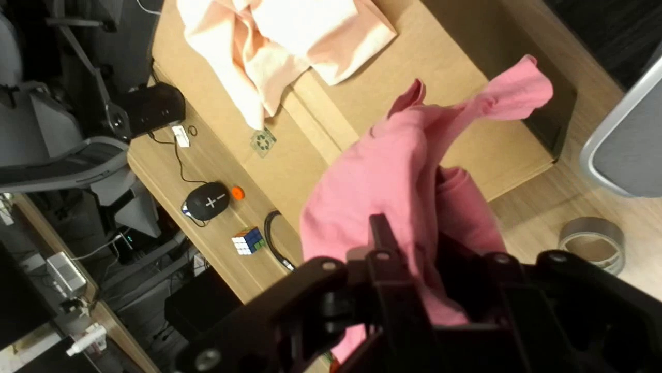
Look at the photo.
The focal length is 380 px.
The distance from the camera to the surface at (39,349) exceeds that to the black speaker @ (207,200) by 1.098 m.
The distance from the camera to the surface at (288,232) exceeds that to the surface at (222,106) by 0.485 m.
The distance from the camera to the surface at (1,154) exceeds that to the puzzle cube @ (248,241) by 1.183 m.
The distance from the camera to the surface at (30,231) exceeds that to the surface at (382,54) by 1.934 m.
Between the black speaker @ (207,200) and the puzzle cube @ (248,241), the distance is 0.161 m.
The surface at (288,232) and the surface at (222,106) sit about 0.543 m from each other.
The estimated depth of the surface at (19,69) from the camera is 2.149 m.
